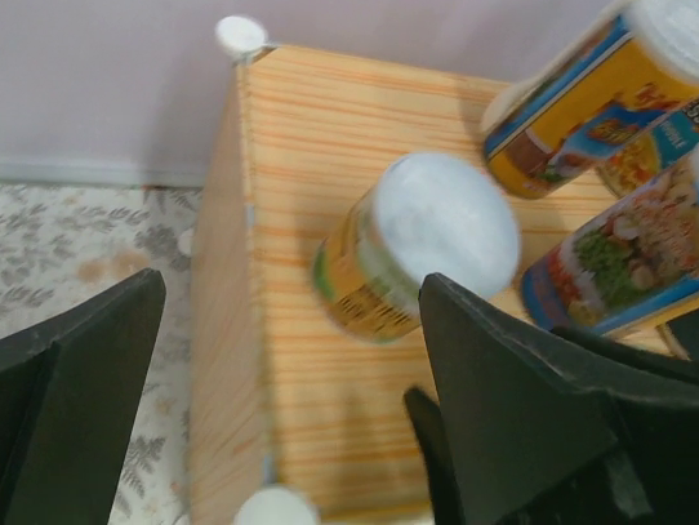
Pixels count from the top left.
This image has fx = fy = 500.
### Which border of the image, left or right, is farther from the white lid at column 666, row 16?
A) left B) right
A

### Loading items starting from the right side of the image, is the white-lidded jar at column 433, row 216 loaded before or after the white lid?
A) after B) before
A

